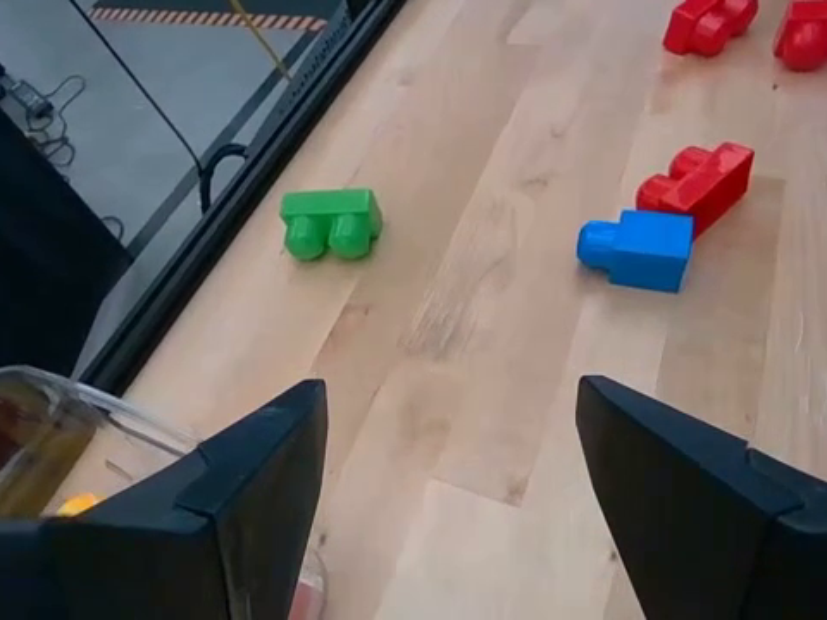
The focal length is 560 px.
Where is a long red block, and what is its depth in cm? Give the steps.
Position in the image: (703, 186)
Opposite edges: (675, 158), (724, 211)
Apparent size = √((724 − 675)² + (211 − 158)²) = 72 px
Real size ≈ 4.4 cm
Distance = focal length × real size ÷ apparent size = 560 × 4.4 ÷ 72 = 34.2 cm
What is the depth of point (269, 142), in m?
0.449
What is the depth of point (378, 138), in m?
0.454
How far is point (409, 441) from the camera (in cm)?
30.3
